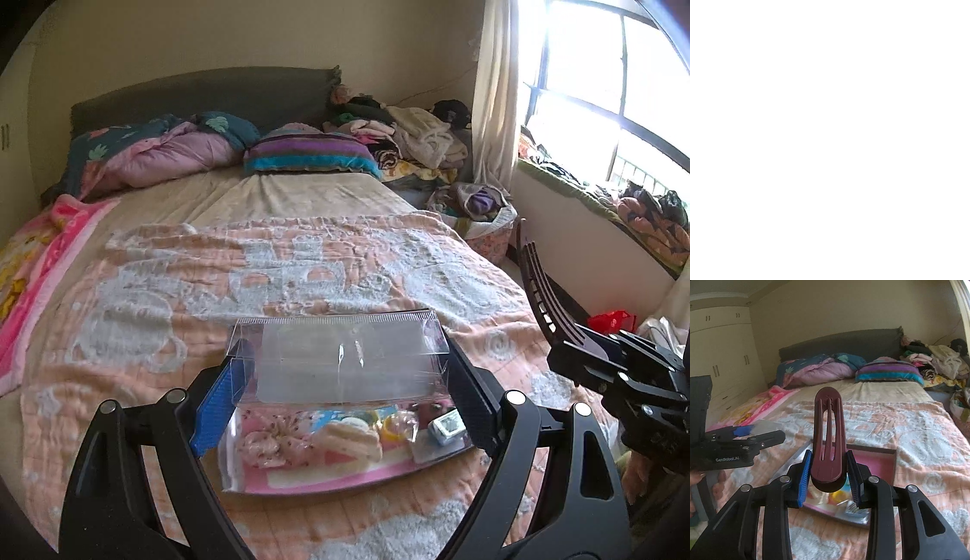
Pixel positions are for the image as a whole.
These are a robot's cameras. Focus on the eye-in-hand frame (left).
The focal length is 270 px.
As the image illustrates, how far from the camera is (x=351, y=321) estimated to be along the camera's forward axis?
119 millimetres

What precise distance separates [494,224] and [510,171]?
0.514 m

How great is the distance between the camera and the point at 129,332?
32.1 cm

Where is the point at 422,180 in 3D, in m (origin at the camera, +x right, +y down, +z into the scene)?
(0.517, -0.625, 1.627)

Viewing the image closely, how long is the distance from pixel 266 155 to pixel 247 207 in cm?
39.6

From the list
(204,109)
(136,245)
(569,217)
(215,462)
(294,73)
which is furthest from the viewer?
(294,73)

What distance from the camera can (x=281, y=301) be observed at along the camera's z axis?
0.438 metres

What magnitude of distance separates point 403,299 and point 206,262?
0.391 metres

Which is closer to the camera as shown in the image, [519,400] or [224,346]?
[519,400]

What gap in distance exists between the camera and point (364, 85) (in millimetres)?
1779

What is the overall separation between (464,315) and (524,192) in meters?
1.541

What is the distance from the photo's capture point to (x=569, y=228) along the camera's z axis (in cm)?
118.3

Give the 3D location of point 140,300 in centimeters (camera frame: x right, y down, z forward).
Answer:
(-37.2, 4.7, 38.0)

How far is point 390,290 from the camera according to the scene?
0.492 m

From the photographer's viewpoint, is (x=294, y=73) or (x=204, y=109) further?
(x=294, y=73)

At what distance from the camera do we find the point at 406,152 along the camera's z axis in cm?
156.3

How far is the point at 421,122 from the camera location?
5.051 feet
